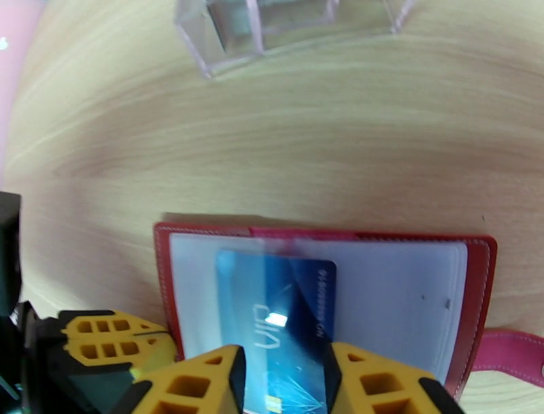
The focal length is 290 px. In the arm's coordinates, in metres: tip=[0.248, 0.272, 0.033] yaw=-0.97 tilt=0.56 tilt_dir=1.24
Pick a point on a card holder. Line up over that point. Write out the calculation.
Card holder: at (483, 300)
Where the gripper would land: (304, 333)
Error right in the image ≈ 0.074 m
Error up in the image ≈ 0.014 m
Image right, in the arm's axes = (cos(yaw), sin(yaw)) = (cos(-0.97), sin(-0.97)) = (0.565, -0.825)
Image up, in the arm's axes = (-sin(yaw), cos(yaw)) = (0.825, 0.565)
Move = error right × image right + error up × image up = 0.074 × (0.565, -0.825) + 0.014 × (0.825, 0.565) = (0.053, -0.053) m
Target = tip + move = (0.248, 0.272) + (0.053, -0.053) = (0.301, 0.219) m
Length of the move = √(0.053² + (-0.053)²) = 0.075 m
Lined up before moving (within 0.02 m)? 0.075 ≥ 0.02, so no
